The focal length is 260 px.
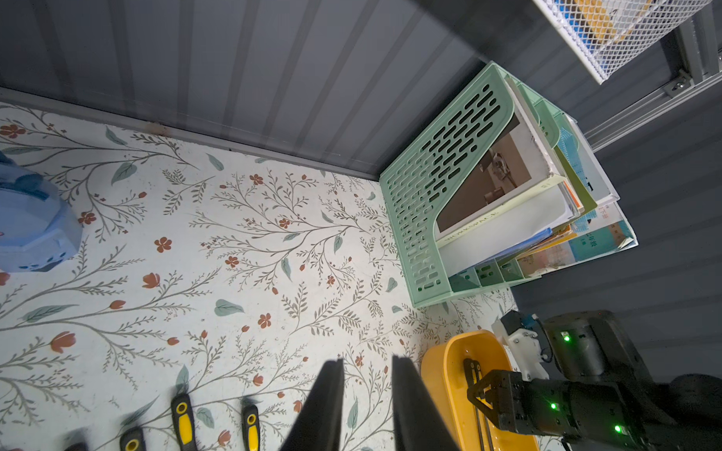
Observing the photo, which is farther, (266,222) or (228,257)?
(266,222)

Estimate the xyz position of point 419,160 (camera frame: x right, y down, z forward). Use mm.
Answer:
(103, -107, 456)

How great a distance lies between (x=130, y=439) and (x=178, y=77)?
0.354 m

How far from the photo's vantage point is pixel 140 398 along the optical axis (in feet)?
0.802

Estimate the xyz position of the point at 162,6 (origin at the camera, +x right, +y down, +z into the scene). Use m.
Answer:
(-0.195, -0.203, 0.259)

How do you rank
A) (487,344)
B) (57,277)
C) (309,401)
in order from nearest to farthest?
1. (309,401)
2. (57,277)
3. (487,344)

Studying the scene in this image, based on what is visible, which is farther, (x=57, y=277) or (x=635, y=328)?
(x=635, y=328)

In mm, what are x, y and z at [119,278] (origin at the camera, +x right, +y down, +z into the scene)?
(-244, 50, 269)

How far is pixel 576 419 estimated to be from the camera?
29.9cm

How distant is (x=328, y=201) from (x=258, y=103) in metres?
0.174

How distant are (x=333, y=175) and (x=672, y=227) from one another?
2.091 feet

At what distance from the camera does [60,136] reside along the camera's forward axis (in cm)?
28.9

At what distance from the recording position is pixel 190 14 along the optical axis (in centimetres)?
26.9

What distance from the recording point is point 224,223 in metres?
0.346

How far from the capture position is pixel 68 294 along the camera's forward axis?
24.6 cm

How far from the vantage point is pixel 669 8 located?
0.741 ft

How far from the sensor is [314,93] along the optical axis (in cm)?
37.6

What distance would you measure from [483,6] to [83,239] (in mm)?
498

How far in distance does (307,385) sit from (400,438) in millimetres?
291

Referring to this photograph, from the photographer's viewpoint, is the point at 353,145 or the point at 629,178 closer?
the point at 353,145

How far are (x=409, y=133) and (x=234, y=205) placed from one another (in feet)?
1.045

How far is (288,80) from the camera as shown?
350mm

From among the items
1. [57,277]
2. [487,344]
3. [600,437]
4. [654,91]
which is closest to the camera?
[57,277]
